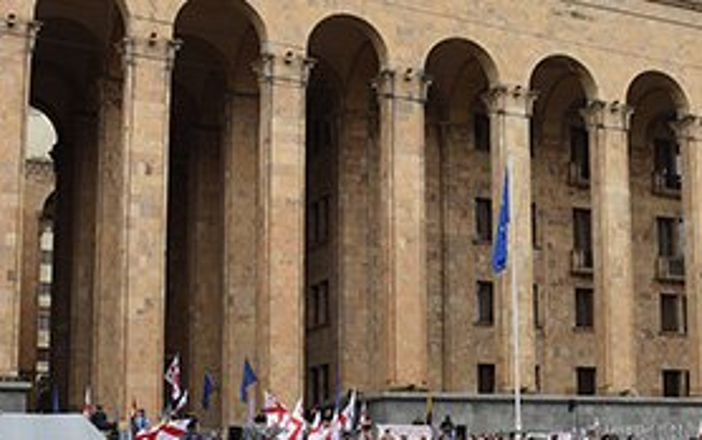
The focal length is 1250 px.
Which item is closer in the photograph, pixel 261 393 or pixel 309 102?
pixel 261 393

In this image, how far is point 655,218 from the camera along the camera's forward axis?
46.9 meters

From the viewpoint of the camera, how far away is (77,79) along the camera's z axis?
4499cm

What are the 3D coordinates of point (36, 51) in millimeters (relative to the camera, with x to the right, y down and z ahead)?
(-10146, -5423, 42704)

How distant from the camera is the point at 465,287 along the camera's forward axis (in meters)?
42.6

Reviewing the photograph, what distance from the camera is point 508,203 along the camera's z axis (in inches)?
1379

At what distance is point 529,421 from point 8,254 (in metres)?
15.5

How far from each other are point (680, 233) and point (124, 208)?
22186 mm

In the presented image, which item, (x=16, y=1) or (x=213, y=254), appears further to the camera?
(x=213, y=254)

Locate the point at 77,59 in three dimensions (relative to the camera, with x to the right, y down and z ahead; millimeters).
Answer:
(-9026, -5293, 43441)

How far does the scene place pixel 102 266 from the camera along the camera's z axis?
3827 centimetres

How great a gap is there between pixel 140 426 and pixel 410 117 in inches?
525

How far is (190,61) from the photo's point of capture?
1687 inches

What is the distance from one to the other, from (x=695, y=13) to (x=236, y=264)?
18.2 meters

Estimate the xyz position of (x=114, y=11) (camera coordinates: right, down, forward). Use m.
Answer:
(-6.89, -6.12, 38.53)

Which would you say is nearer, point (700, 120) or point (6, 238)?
point (6, 238)

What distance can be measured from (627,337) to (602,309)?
1.23 m

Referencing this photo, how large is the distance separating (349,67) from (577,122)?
31.0ft

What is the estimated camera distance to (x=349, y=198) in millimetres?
42367

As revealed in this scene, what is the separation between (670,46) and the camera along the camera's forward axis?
42529mm

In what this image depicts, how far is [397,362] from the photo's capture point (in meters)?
36.9
